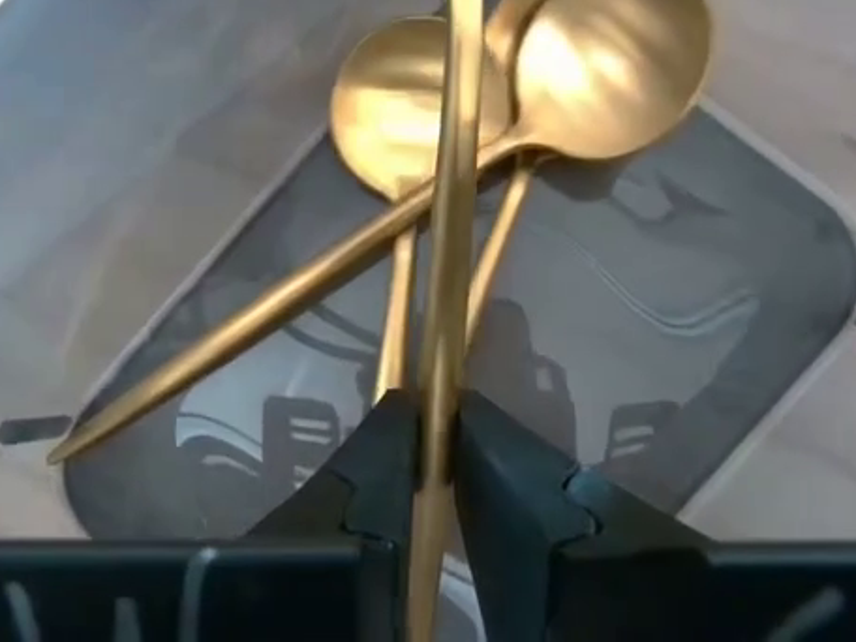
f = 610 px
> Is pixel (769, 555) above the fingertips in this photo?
no
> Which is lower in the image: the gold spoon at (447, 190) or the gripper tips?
the gripper tips
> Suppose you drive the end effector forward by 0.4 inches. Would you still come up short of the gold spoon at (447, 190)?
yes
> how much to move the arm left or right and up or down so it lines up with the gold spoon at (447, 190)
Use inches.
right 0.1 inches, up 1.4 inches
